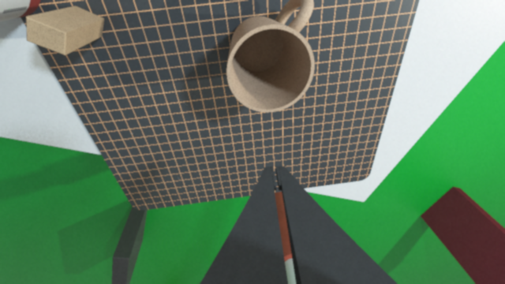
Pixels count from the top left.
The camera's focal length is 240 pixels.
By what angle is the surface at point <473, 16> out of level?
~0 degrees

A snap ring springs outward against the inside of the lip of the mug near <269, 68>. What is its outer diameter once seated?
~0.066 m

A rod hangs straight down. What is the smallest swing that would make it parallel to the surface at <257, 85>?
~4 degrees

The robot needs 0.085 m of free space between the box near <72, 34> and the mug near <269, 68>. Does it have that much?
Yes

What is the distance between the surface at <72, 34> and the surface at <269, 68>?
~0.183 m

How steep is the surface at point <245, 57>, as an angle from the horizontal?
~0 degrees

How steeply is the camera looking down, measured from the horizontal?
~54 degrees

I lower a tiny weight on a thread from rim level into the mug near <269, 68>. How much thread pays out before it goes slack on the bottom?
~0.085 m

